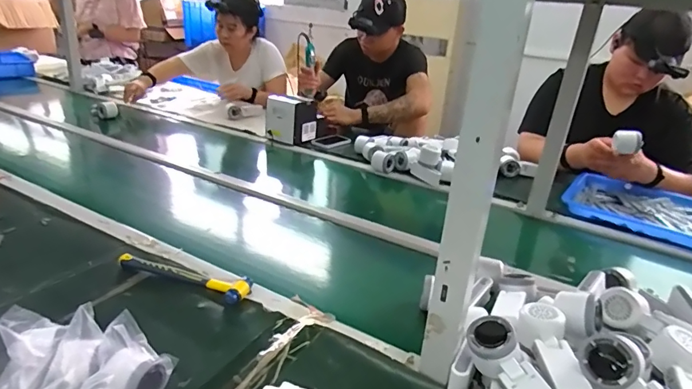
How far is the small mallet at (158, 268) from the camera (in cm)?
76.2
